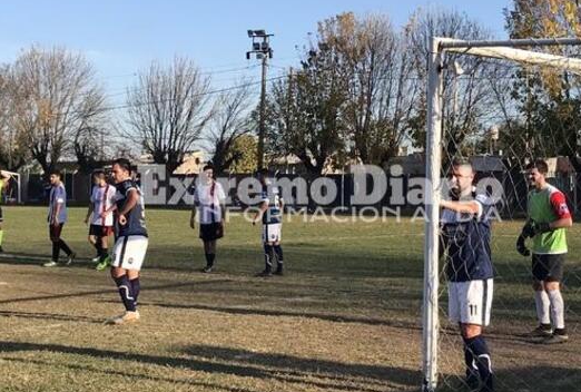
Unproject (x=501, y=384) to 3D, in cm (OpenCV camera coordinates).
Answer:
(185, 165, 677)

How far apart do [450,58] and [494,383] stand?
286 centimetres

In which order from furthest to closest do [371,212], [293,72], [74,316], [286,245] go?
[293,72] → [371,212] → [286,245] → [74,316]

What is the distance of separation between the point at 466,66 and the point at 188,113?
56.9 metres

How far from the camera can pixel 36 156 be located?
63.4 m

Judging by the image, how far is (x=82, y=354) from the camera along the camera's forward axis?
7.77 meters

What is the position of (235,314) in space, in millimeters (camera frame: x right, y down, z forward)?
(-724, 1561, 10321)

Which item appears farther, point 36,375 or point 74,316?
point 74,316

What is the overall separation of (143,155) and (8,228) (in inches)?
1425

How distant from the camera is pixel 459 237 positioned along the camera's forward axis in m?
6.39

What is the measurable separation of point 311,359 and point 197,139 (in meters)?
56.2

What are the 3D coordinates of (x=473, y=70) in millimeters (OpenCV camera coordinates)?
(1566, -1072, 6621)

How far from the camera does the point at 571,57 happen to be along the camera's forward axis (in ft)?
20.9

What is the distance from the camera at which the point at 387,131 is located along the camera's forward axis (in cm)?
5075

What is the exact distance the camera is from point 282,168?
56.8m

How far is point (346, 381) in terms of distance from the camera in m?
6.84

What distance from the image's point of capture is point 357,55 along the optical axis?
2032 inches

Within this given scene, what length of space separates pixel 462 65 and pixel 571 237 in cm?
1707

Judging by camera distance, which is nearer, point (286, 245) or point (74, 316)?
point (74, 316)

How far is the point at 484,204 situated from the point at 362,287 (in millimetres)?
6689

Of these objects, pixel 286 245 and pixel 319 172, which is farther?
pixel 319 172

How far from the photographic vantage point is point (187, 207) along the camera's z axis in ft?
173

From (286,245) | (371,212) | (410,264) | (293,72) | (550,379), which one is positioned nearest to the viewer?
(550,379)
